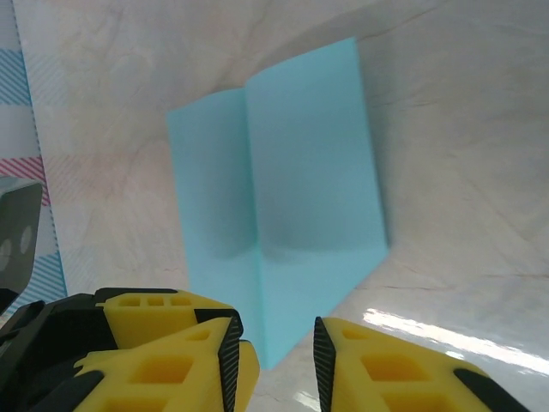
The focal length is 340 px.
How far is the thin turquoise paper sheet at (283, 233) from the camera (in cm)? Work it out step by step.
Physical size ≈ 16.9 cm
Edges: (259, 73), (300, 338)
Size in the image = √((300 - 259)² + (338 - 73)²) = 268 px
Depth = focal length · physical size / size in the image = 340 · 16.9 / 268 = 21.4 cm
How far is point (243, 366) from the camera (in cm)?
12.8
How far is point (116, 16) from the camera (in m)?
0.304
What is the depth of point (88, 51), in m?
0.353
